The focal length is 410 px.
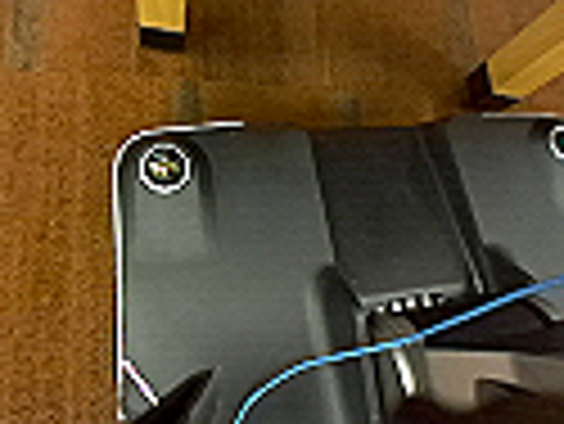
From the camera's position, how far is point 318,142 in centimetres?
54.0

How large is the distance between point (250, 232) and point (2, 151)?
50.1 centimetres

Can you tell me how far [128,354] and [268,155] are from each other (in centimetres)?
25.7

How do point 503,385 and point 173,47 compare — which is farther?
point 173,47

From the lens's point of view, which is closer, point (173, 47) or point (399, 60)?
point (173, 47)

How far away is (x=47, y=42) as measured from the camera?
0.729 m

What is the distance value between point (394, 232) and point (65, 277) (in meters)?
0.514

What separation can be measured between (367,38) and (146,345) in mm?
775

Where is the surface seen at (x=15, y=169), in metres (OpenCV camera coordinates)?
(-0.440, -0.071, 0.673)

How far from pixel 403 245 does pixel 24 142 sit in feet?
2.066

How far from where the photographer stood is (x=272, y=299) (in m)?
0.426

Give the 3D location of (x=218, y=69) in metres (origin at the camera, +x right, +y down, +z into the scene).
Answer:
(-0.122, -0.275, 0.791)

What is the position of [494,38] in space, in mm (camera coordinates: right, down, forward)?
(502, -412, 972)

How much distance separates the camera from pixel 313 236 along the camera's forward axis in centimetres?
45.5

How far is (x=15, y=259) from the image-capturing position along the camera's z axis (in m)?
0.645

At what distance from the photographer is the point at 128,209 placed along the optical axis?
1.417 feet

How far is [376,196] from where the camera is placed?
52.0 centimetres

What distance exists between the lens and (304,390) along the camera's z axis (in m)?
0.405

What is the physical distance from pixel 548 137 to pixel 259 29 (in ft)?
1.835

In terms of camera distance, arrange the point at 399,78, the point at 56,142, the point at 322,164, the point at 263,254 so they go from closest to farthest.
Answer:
the point at 263,254 → the point at 322,164 → the point at 56,142 → the point at 399,78

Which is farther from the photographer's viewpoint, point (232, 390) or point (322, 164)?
point (322, 164)

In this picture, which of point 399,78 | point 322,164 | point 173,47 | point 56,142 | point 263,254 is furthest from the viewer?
point 399,78

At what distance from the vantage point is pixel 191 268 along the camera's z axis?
427 millimetres
